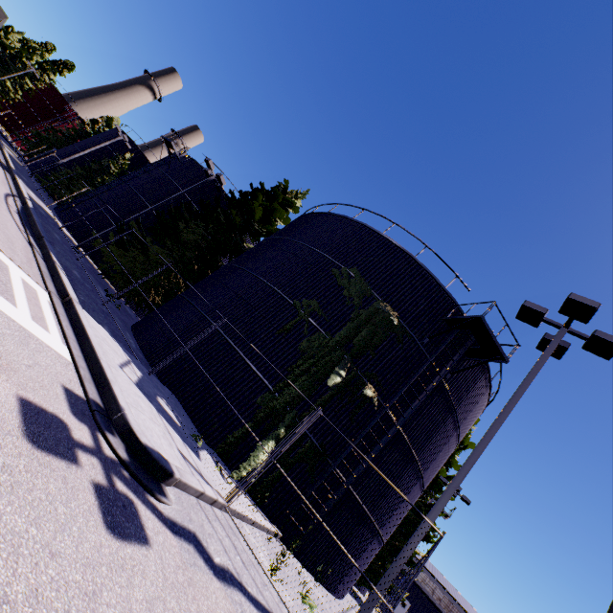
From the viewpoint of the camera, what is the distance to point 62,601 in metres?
2.17

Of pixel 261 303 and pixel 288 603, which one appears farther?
pixel 261 303

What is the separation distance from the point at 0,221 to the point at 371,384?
12.8m

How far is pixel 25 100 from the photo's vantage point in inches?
2280

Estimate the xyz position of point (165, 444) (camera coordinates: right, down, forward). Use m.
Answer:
(-2.73, 2.68, 5.93)

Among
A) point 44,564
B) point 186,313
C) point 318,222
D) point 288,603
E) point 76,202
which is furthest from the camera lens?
point 76,202

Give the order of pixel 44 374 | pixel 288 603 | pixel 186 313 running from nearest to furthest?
pixel 44 374, pixel 288 603, pixel 186 313

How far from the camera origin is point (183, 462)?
6.20 metres

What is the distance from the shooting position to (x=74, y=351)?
5.77 metres

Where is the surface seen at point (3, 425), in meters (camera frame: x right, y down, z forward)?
(-2.84, 1.12, 2.87)

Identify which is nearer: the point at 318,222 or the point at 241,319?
the point at 241,319

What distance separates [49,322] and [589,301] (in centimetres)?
1261

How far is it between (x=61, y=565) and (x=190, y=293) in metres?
14.6

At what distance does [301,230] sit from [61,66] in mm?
72090

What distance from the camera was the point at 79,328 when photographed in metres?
6.81

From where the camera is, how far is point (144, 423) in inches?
224

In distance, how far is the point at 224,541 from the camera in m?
5.56

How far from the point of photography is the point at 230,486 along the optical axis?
28.6 feet

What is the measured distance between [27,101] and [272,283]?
253 ft

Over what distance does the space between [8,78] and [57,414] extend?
264 ft

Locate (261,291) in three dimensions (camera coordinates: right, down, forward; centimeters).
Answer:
(-211, -69, 1420)

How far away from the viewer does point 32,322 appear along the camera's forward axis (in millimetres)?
5207
